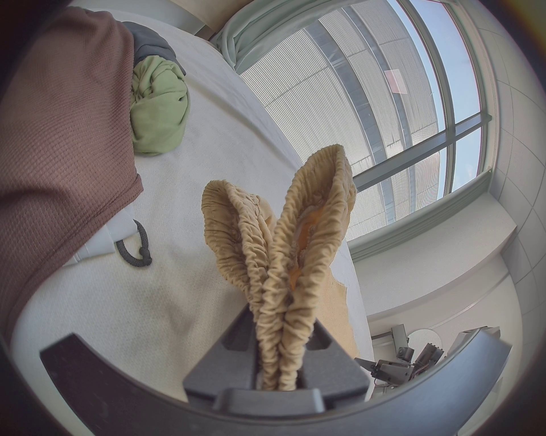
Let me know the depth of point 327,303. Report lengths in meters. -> Estimated at 0.276 meters.
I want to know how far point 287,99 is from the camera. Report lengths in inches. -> Estimated at 33.7 inches.
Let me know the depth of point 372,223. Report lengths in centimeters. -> Roughly 162.5 centimeters from the viewpoint.
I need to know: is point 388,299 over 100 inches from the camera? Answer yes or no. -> no
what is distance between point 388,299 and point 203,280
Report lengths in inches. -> Around 83.4 inches.
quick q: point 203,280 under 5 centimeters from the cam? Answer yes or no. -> no
